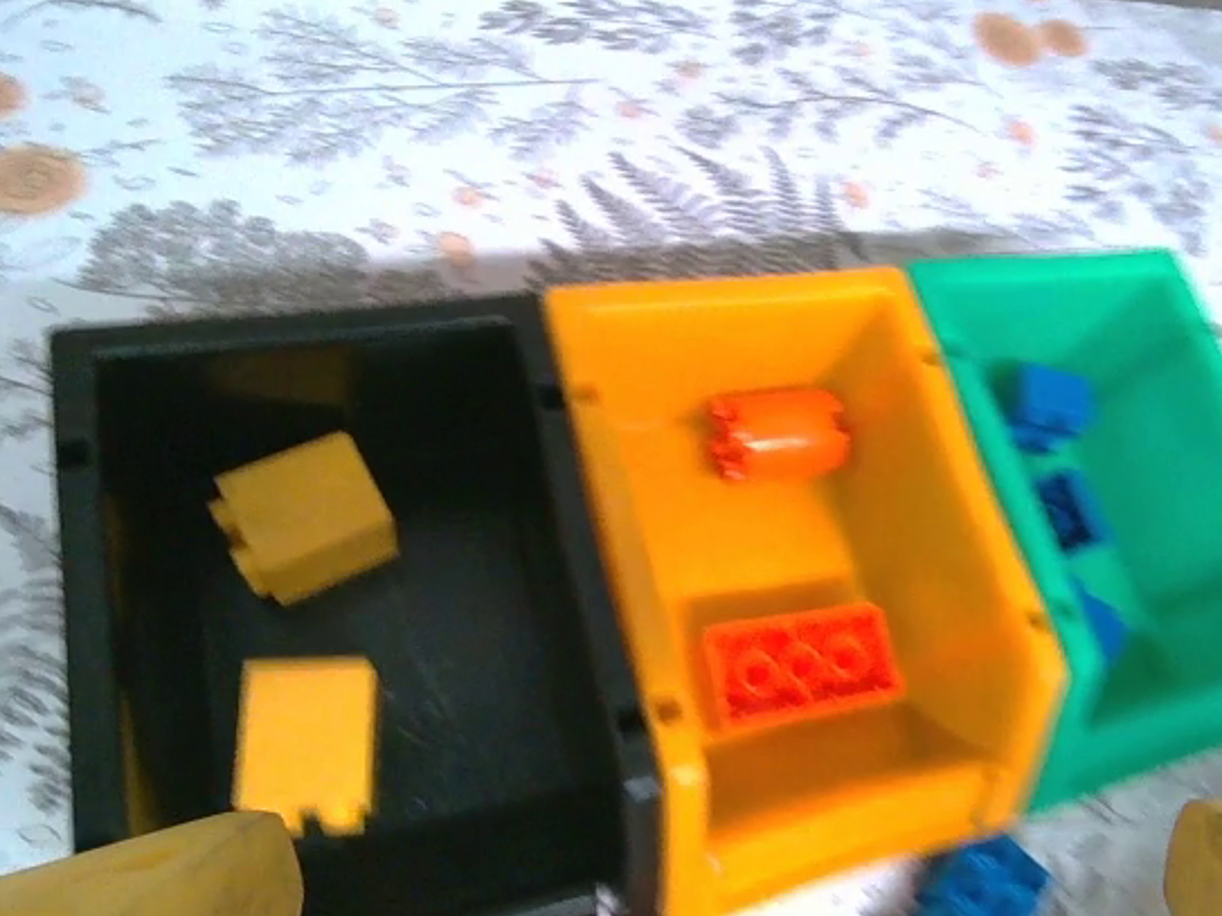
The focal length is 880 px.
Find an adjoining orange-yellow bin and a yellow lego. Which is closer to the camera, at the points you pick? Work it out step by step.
Adjoining orange-yellow bin: pixel (899, 530), depth ≈ 29.8 cm
Yellow lego: pixel (304, 514), depth ≈ 25.2 cm
Depths: 25.2 < 29.8
Closer to the camera: yellow lego
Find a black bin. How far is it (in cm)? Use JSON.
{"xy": [505, 856], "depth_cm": 26.3}
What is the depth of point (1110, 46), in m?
0.503
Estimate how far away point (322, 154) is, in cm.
33.6
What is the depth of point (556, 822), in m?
0.269
